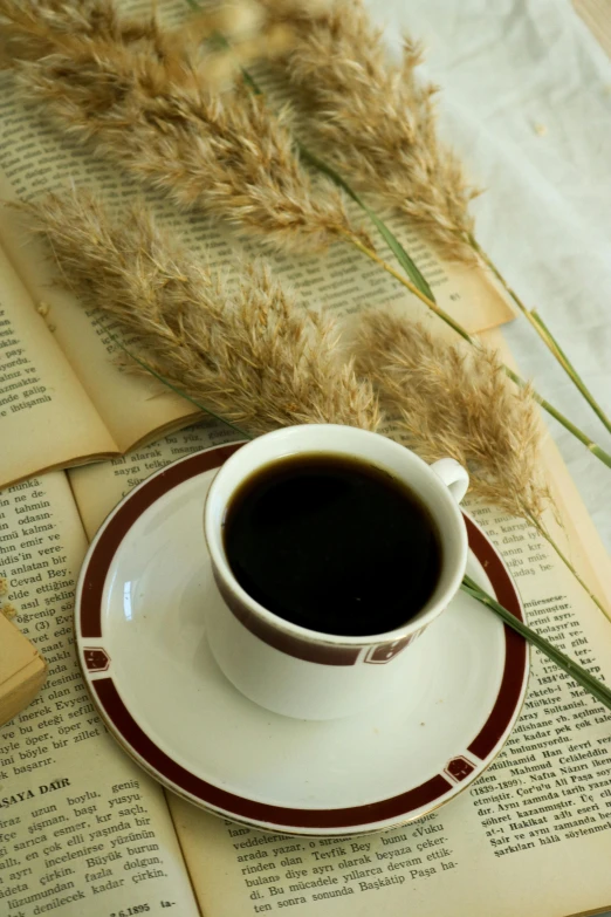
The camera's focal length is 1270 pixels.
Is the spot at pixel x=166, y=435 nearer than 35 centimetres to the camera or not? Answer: No.
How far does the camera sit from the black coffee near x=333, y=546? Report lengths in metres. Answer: 0.400
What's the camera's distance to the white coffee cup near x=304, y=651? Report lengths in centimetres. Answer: 37.3
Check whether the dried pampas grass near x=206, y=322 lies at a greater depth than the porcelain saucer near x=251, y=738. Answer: Yes.
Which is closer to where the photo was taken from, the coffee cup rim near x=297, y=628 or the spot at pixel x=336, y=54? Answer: coffee cup rim near x=297, y=628
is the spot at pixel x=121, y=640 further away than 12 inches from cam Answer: Yes.
